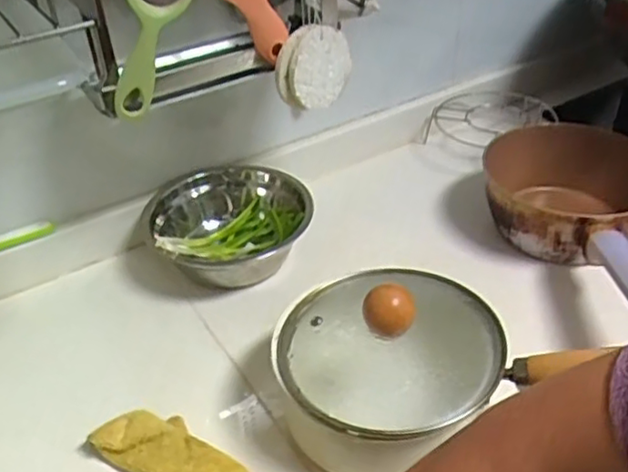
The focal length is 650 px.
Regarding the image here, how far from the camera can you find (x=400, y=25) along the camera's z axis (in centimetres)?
86.0

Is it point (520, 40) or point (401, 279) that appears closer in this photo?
point (401, 279)

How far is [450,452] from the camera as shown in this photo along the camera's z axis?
290mm

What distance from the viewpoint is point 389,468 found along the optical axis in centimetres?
47.2

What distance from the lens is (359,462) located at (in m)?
0.480

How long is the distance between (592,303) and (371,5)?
0.366 m

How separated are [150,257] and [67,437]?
0.226 metres

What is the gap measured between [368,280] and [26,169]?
365 mm

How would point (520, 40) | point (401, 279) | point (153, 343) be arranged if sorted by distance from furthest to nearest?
1. point (520, 40)
2. point (153, 343)
3. point (401, 279)

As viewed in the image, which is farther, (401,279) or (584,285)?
(584,285)

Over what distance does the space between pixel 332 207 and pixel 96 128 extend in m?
0.277

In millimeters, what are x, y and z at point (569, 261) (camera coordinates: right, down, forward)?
(258, 25, 654)

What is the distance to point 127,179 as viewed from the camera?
709 mm

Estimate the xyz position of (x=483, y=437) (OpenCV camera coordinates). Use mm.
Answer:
(74, 88, 281)

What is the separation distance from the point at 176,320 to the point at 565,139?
1.463 ft

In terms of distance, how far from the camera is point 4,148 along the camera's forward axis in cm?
62.8

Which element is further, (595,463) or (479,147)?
(479,147)

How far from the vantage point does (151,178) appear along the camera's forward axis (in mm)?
722

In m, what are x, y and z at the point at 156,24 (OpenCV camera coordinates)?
(-0.122, -0.164, 0.500)

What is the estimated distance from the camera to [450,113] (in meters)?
0.842

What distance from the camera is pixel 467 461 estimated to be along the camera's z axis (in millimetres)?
279

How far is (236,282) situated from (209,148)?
0.179 meters

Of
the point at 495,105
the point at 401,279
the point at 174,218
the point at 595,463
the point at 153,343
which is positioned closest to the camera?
the point at 595,463
